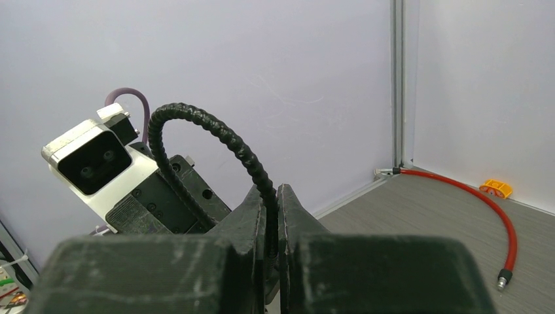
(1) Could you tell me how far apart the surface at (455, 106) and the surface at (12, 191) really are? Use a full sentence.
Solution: Taking depth into account, the surface at (455, 106) and the surface at (12, 191) are 40.1 in apart.
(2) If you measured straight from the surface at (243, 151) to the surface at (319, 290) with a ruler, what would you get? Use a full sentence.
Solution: The Euclidean distance from the surface at (243, 151) to the surface at (319, 290) measures 3.0 in.
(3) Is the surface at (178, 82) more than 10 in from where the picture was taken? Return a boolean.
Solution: true
